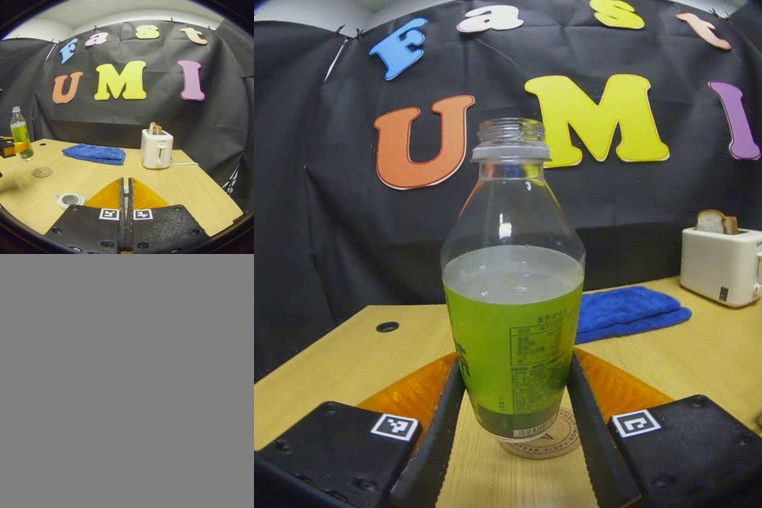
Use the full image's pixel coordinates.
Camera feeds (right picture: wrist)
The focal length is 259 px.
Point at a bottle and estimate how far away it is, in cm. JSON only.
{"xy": [512, 307], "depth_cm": 8.9}
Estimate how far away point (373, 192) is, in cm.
60.7
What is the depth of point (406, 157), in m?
0.595
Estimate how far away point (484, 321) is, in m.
0.093
